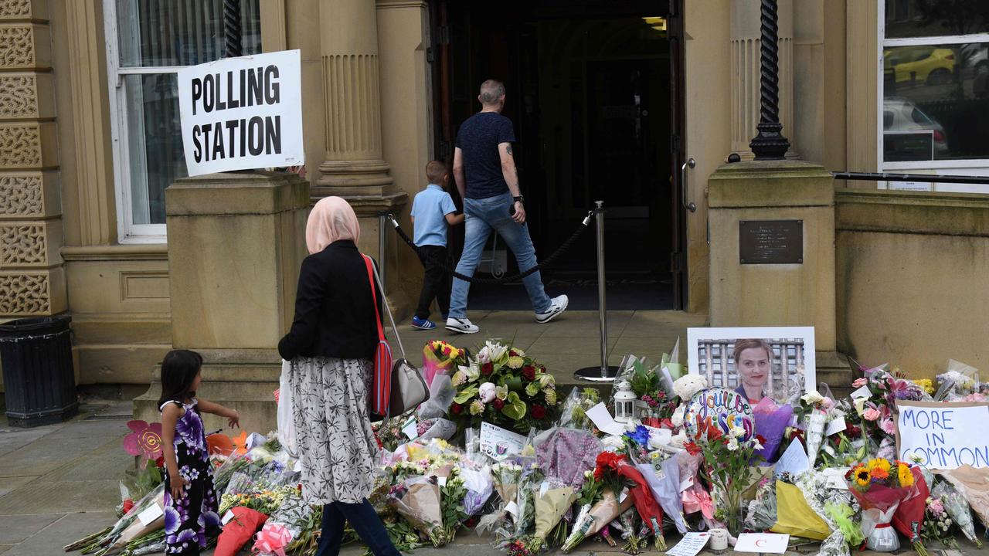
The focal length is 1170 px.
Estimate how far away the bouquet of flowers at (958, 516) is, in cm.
596.5
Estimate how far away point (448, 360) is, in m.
7.16
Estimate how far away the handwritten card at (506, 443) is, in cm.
686.7
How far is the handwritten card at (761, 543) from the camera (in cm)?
592.6
